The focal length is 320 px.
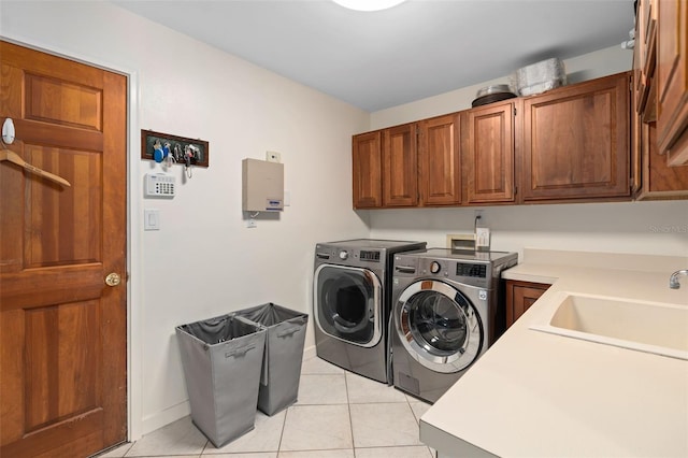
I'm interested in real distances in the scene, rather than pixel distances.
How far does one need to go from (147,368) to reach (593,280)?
8.30 feet

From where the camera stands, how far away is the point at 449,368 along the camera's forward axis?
6.68 feet

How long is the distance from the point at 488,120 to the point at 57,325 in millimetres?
2824

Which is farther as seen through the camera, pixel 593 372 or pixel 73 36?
pixel 73 36

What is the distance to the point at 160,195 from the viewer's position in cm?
185

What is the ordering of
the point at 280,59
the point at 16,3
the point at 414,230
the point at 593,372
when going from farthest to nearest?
the point at 414,230
the point at 280,59
the point at 16,3
the point at 593,372

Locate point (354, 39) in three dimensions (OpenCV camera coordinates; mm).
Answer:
(64, -1187, 2004)

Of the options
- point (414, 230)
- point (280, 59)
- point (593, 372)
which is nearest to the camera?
point (593, 372)

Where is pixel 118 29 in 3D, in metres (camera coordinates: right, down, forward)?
(-1.20, -1.06, 1.71)

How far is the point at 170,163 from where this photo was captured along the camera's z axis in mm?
1878

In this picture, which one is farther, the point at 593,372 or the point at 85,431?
the point at 85,431

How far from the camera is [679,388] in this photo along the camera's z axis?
636mm

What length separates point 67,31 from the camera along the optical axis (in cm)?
155

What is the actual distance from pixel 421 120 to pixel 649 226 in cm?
166

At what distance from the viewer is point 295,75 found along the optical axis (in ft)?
8.30

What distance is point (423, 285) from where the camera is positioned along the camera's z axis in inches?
84.0

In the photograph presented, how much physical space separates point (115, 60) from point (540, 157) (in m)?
2.56

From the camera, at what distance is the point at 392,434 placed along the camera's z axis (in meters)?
1.81

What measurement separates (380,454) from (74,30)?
2614mm

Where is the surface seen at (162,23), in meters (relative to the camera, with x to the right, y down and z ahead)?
(-1.05, -1.19, 1.85)

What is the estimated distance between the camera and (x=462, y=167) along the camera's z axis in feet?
7.97

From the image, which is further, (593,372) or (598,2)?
(598,2)

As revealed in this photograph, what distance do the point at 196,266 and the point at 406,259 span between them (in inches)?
54.7
